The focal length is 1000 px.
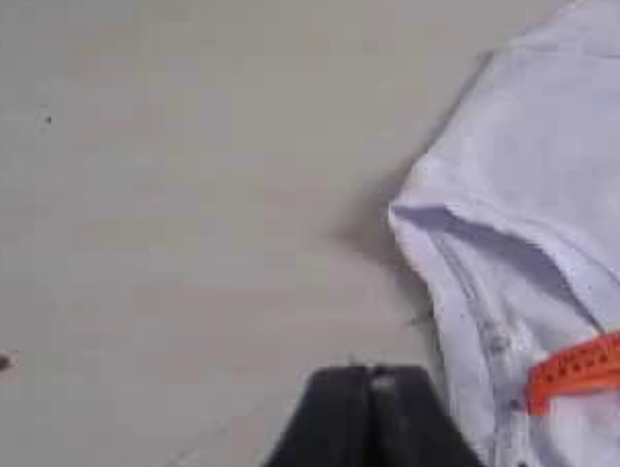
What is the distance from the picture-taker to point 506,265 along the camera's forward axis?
15.79 inches

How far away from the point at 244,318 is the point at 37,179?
0.489ft

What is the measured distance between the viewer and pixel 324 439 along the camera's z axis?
98 millimetres

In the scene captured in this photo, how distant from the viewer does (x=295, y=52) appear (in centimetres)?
56.0

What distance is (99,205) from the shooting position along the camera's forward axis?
1.520 ft

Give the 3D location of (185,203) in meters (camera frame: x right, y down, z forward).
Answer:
(-0.056, -0.014, 0.458)

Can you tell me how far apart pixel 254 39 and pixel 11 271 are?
21.2 centimetres

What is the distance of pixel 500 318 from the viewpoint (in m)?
0.377

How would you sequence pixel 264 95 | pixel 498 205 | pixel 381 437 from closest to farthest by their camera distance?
pixel 381 437
pixel 498 205
pixel 264 95

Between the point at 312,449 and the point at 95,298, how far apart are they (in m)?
0.329

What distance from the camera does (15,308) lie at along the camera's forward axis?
41.4 cm

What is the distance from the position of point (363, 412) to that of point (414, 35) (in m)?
0.480

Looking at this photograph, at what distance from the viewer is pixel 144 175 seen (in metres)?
0.479

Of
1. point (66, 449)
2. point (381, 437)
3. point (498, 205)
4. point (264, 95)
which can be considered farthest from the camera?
point (264, 95)

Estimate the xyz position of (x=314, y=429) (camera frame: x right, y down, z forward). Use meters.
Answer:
(0.000, 0.019, 0.100)

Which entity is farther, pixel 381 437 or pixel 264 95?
pixel 264 95

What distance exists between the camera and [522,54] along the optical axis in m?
0.533

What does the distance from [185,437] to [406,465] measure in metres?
0.269

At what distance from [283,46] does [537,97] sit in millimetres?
152

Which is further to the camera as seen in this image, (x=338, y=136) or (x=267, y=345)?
(x=338, y=136)

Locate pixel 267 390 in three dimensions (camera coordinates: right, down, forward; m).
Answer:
(-0.015, 0.056, 0.364)

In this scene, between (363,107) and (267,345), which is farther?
(363,107)

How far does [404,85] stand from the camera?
20.51 inches
